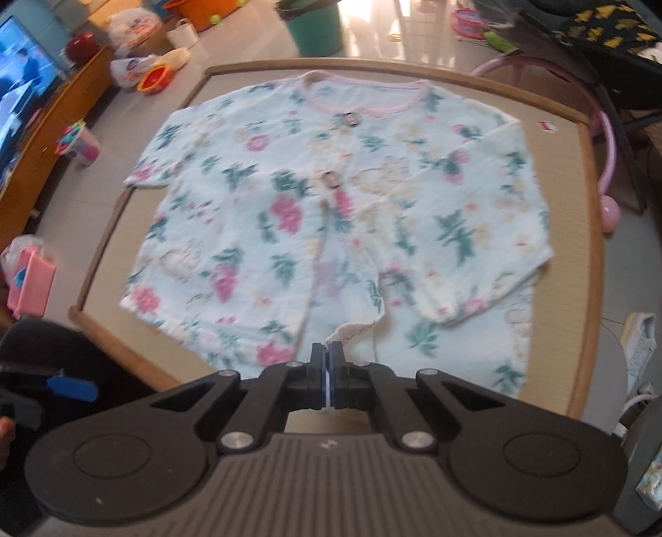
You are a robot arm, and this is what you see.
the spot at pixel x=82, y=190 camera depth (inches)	43.0
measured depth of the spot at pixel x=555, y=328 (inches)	6.9
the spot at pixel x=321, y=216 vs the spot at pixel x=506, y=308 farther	spot at pixel x=321, y=216
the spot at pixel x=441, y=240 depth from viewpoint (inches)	8.1
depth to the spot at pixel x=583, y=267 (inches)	7.1
